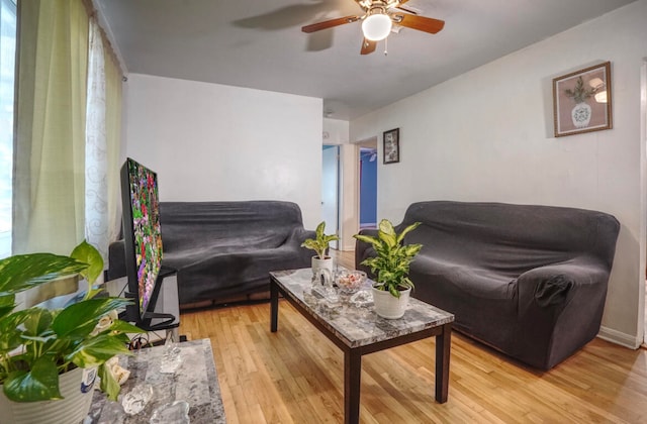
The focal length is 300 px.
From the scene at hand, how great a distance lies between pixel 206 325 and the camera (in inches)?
93.4

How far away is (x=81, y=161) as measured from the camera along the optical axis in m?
1.63

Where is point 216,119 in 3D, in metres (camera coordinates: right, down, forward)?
(-1.35, -1.17, 3.75)

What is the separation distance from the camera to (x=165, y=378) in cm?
83

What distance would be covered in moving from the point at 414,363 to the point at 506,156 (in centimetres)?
216

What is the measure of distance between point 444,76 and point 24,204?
3660 millimetres

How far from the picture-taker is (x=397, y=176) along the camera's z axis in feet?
14.0

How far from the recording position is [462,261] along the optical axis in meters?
2.73

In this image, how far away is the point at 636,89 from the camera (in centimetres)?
203

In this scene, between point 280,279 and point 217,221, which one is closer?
point 280,279

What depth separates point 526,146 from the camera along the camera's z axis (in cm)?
270

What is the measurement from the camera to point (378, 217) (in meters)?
4.79

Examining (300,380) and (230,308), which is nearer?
(300,380)

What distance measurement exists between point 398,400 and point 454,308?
922mm

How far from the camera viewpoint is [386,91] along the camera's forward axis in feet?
12.6

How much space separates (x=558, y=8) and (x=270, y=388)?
313 cm

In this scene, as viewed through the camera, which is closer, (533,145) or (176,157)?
(533,145)

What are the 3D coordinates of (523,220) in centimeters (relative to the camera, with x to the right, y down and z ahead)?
(164, 7, 243)

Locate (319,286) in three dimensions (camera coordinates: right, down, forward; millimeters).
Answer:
(-23, 479, 1911)

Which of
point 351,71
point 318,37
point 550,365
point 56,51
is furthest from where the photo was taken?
point 351,71

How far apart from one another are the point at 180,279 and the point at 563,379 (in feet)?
9.15

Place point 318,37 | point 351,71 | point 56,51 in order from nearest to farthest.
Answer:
1. point 56,51
2. point 318,37
3. point 351,71

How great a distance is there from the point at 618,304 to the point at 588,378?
0.77 meters
